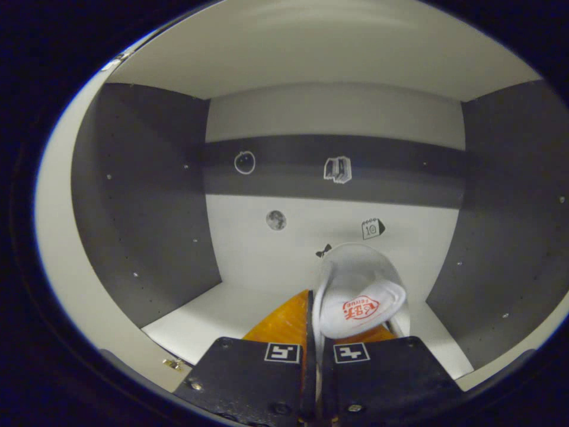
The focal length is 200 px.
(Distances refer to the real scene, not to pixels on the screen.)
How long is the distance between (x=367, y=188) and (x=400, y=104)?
0.618 feet

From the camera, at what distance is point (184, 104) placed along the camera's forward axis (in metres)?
0.26

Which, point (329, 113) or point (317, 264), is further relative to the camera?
point (317, 264)

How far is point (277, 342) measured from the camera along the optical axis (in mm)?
76

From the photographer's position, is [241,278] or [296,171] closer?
[296,171]

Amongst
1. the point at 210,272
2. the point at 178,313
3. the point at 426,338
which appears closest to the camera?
the point at 426,338

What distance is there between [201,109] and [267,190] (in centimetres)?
24.8

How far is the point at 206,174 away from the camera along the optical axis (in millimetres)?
364

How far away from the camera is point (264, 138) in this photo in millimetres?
316

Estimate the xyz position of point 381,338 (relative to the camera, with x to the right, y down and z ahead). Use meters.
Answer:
(0.049, 0.078, 0.071)

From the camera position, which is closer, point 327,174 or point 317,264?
point 327,174

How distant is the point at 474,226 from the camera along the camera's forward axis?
17.7 centimetres

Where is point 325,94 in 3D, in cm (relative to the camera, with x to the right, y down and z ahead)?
(6.1, -23.8, 26.4)

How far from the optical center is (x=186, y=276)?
0.32m

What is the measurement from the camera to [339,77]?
0.747 ft

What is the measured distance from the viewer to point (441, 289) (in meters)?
0.24

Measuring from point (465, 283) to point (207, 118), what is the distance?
0.59 meters

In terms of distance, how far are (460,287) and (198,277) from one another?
0.50 m

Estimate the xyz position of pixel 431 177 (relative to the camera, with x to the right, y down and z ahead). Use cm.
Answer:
(24.6, -7.3, 24.3)

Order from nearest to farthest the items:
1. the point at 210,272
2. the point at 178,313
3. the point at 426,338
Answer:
the point at 426,338
the point at 178,313
the point at 210,272

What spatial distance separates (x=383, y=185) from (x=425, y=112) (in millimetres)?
182

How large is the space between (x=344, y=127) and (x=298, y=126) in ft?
0.26

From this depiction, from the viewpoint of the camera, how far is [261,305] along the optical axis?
1.173ft
